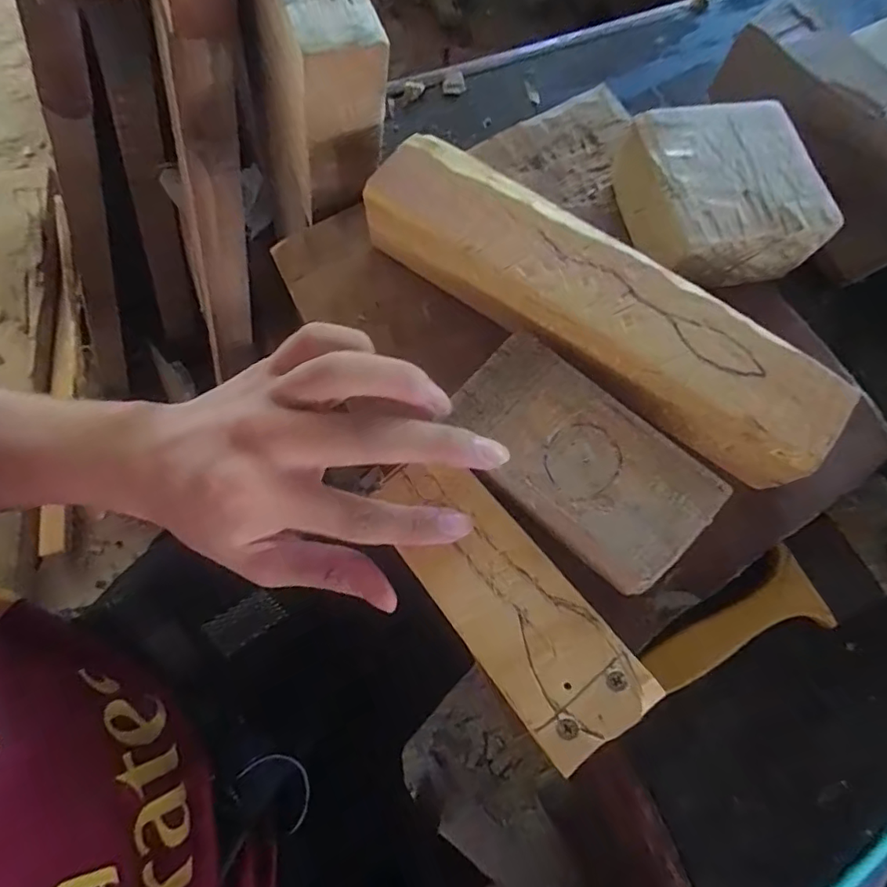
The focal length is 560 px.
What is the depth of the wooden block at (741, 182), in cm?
27.7
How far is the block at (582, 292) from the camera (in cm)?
25.4
